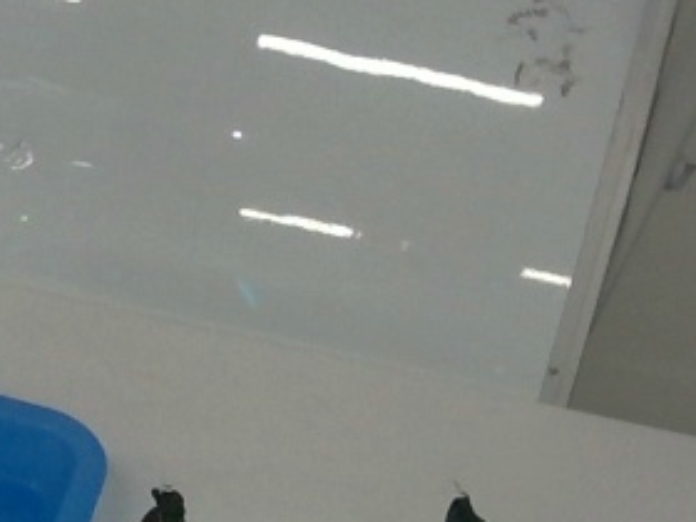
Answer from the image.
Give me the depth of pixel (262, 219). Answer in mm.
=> 621 millimetres
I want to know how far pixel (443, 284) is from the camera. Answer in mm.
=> 644 millimetres
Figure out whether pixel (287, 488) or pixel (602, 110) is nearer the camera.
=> pixel (287, 488)
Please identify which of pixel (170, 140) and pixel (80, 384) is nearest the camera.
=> pixel (80, 384)
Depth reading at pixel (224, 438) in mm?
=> 518 millimetres
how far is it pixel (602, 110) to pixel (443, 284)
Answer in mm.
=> 146 millimetres
